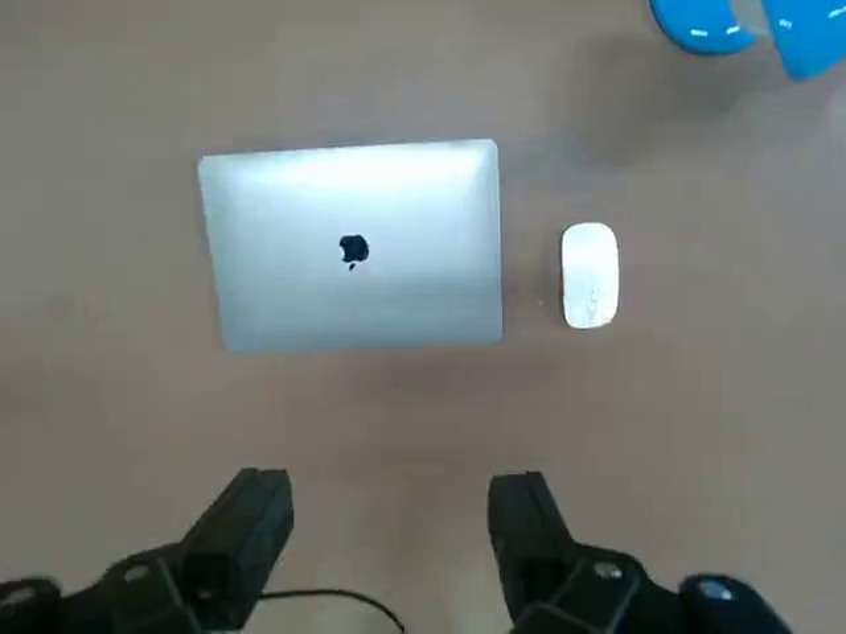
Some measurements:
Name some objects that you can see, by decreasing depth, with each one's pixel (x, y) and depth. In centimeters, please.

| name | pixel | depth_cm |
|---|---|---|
| silver laptop | [369, 246] | 53.7 |
| white computer mouse | [588, 250] | 53.0 |

